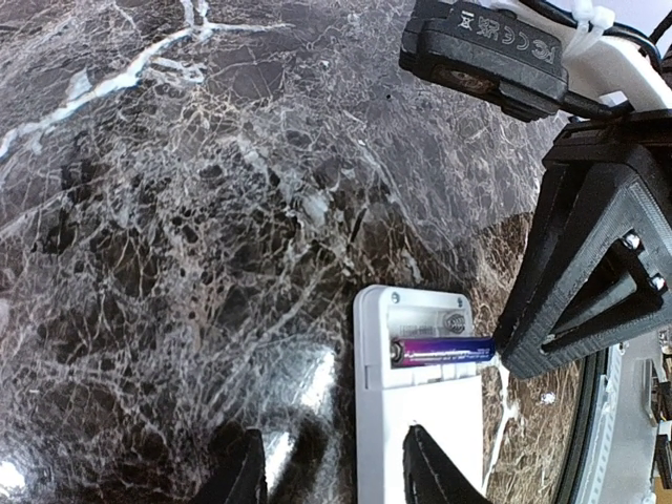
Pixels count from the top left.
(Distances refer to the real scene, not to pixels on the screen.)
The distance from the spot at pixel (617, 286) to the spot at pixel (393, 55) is 17 centimetres.
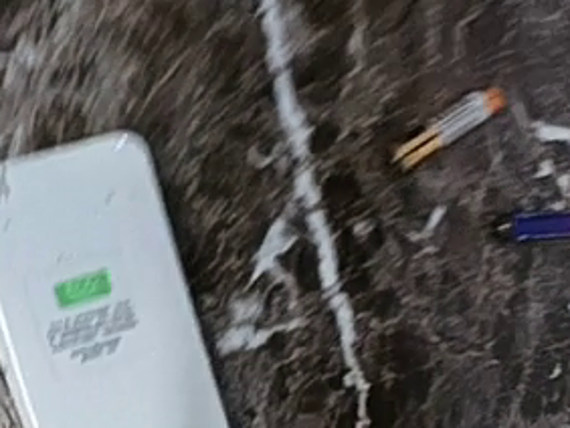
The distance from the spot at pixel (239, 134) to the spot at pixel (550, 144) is 11 centimetres.
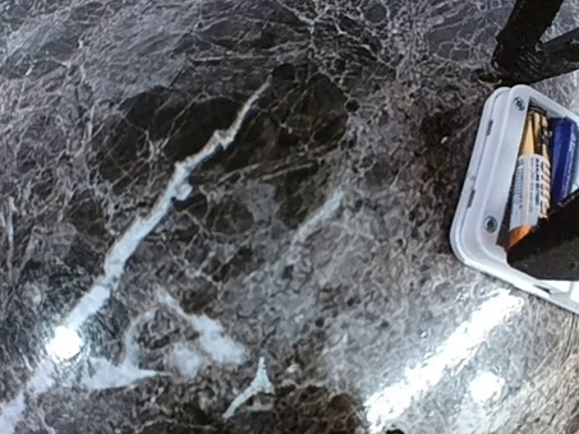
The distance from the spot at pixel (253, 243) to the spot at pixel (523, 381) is 9 centimetres.
